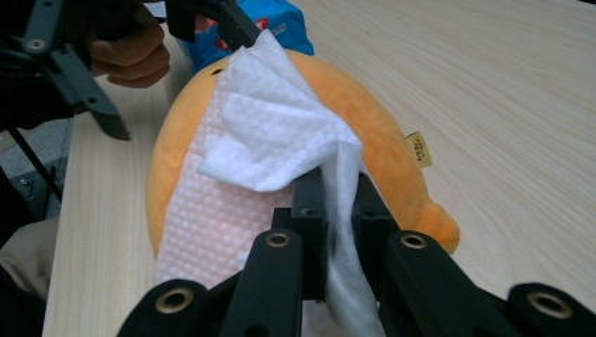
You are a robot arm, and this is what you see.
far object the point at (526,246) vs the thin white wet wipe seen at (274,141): the point at (526,246)
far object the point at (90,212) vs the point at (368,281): the point at (90,212)
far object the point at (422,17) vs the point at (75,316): the point at (422,17)
